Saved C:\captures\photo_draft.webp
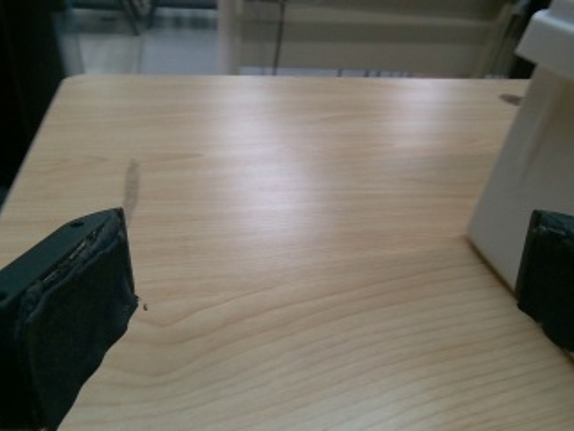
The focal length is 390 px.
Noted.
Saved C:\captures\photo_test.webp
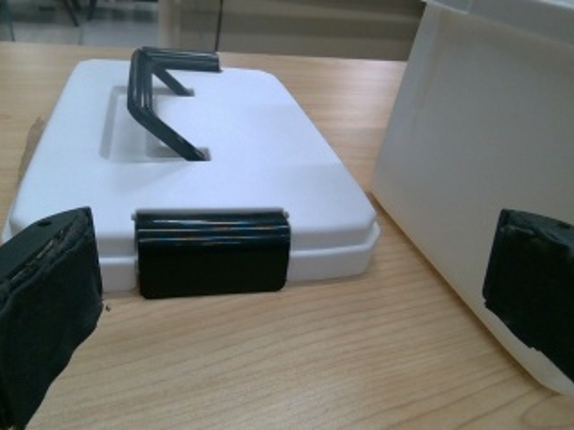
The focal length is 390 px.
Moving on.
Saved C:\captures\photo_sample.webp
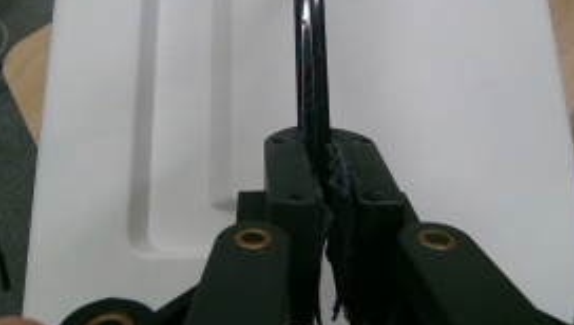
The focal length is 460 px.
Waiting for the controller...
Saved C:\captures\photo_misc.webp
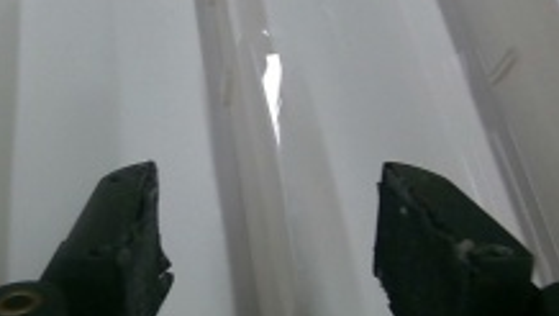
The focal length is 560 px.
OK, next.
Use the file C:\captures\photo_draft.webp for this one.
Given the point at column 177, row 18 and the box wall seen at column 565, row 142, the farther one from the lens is the point at column 177, row 18.
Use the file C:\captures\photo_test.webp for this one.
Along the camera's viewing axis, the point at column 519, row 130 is 17 cm out.
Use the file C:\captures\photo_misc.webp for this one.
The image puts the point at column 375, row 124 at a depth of 25 cm.
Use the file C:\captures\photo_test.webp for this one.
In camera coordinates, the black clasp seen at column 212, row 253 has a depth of 16 cm.
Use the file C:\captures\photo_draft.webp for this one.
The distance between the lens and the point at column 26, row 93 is 117 cm.
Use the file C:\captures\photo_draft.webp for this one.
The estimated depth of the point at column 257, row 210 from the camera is 26 cm.
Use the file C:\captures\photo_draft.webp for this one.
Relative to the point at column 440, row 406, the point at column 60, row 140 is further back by 14 cm.
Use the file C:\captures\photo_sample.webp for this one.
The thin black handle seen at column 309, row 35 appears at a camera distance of 12 cm.
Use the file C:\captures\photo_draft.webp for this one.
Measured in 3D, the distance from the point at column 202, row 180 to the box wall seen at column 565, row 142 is 22 cm.
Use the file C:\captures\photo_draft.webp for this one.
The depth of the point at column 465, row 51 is 170 cm.
